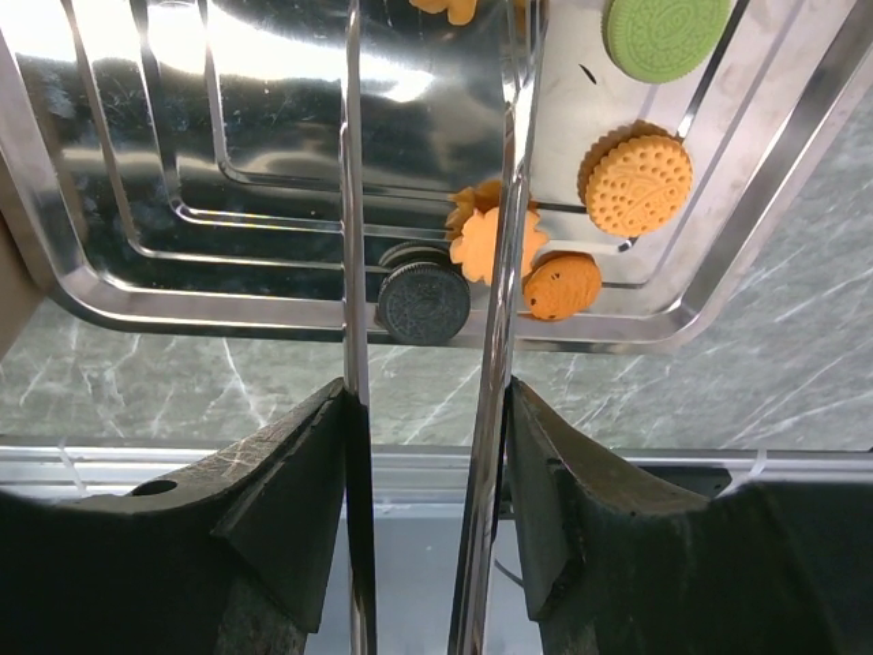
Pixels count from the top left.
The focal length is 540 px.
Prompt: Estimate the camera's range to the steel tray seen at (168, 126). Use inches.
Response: I'd say 8.3 in.

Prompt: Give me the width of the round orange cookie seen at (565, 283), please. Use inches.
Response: Around 1.6 in, I'd say.

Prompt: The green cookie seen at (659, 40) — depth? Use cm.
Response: Approximately 20.0 cm.

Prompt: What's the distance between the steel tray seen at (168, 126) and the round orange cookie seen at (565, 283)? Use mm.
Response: Estimated: 193 mm.

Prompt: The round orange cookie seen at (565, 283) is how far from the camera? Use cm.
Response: It's 27.8 cm away.

